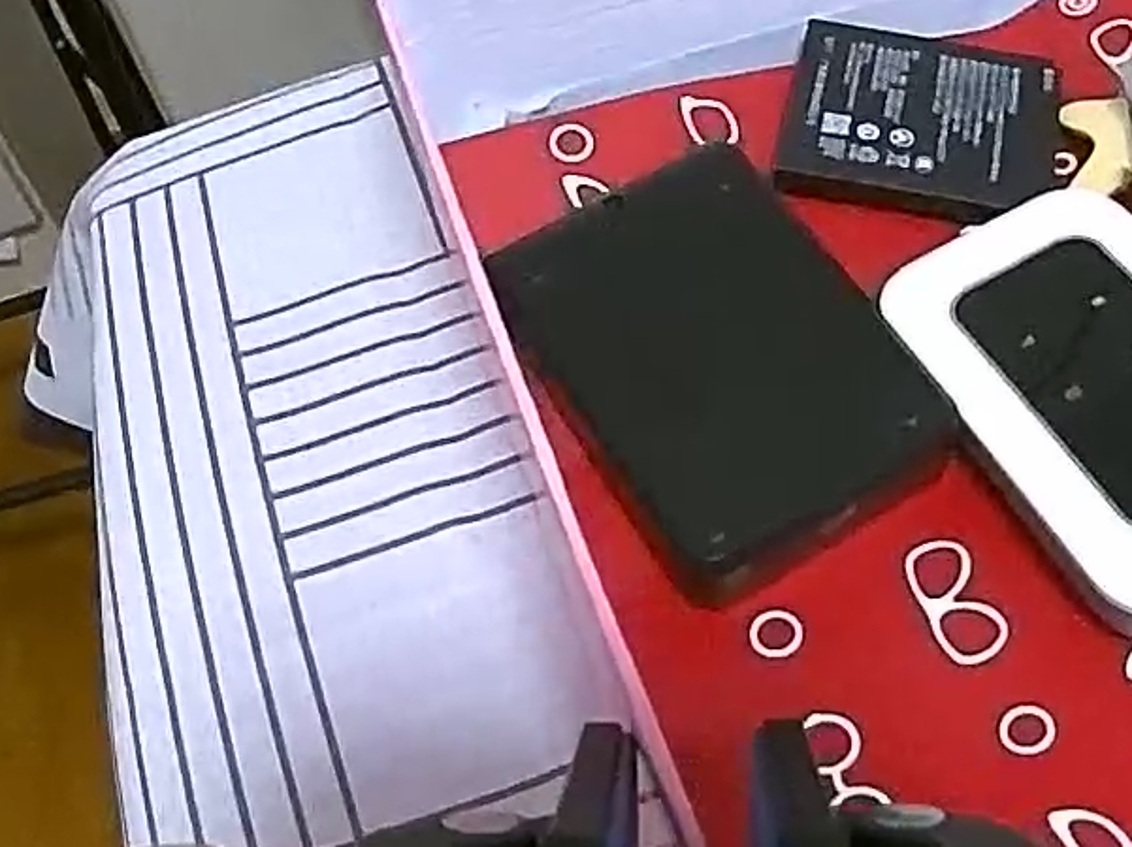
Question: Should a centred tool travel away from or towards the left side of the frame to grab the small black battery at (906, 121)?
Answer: away from

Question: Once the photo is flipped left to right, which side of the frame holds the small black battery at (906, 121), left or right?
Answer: left

